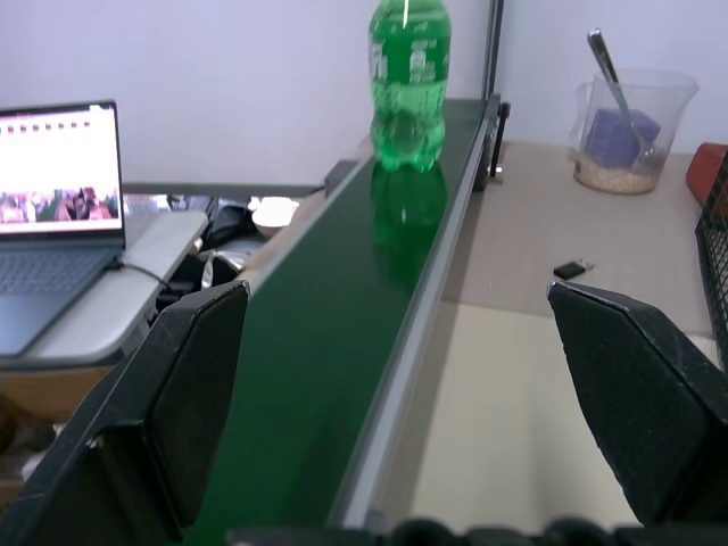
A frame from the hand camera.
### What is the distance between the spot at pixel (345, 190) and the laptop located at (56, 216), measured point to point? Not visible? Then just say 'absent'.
Around 642 millimetres.

